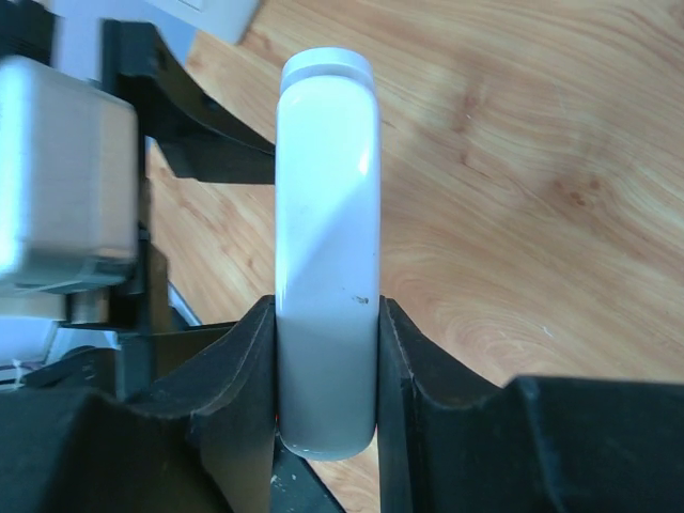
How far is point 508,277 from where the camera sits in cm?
27.9

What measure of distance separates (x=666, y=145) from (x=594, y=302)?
0.09 m

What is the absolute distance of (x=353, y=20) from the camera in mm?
356

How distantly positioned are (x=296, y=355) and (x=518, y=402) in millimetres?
85

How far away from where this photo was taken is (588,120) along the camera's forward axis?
25.7 centimetres

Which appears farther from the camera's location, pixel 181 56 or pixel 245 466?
pixel 181 56

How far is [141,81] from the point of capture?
0.487 ft

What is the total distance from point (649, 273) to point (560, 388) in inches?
9.70

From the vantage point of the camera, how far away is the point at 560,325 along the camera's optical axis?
0.26m

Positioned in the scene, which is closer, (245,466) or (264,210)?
(245,466)

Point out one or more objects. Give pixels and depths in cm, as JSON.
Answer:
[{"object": "stapler", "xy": [326, 246], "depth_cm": 11.7}, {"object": "wooden bench", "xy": [571, 160], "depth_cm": 26.2}]

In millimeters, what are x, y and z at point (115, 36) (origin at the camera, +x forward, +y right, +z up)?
(146, -74, 72)

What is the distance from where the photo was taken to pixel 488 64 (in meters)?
0.29

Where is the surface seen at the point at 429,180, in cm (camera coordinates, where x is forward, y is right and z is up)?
(31.2, 5.8, 5.2)

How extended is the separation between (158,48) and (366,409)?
0.13 meters

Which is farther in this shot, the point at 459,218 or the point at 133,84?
the point at 459,218

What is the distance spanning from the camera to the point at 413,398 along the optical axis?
74 millimetres

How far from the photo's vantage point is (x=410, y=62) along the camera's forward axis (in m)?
0.32
